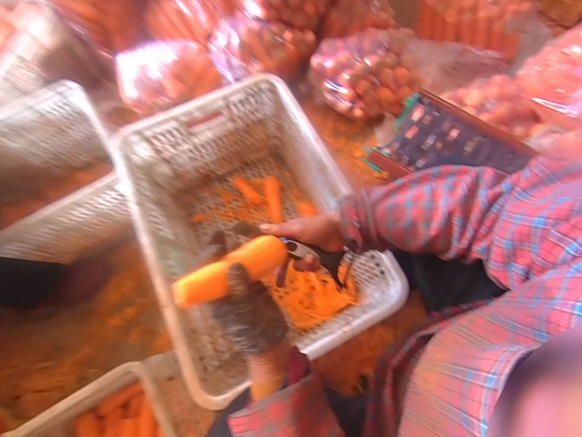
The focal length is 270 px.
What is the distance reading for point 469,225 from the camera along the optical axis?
318 millimetres

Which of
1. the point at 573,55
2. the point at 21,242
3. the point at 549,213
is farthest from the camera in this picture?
the point at 21,242

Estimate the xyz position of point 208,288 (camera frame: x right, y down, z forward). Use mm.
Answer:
(-82, 70, 264)

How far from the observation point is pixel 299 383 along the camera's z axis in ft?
0.926

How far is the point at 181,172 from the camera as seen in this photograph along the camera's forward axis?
80.9 centimetres

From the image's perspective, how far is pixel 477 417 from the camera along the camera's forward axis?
15.6 centimetres

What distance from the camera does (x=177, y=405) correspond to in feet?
1.844

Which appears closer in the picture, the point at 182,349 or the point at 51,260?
the point at 182,349

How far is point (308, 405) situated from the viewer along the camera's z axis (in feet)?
0.917

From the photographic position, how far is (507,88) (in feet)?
2.503

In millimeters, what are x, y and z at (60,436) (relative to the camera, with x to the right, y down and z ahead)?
(-535, 506, 616)

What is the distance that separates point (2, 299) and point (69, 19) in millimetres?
934

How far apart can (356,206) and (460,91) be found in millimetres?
682

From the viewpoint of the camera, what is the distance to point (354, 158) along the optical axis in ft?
3.078

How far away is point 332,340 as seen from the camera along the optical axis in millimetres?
455

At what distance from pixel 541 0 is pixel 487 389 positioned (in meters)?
1.561

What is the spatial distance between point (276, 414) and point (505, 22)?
4.581ft

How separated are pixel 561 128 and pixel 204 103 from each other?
84.2cm

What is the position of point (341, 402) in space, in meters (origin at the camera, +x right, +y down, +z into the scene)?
(0.128, 0.463, 0.670)

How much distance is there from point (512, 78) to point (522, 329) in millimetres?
885

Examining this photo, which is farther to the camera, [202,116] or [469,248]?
[202,116]

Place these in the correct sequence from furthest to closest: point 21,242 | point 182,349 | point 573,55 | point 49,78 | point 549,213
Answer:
1. point 49,78
2. point 21,242
3. point 573,55
4. point 182,349
5. point 549,213
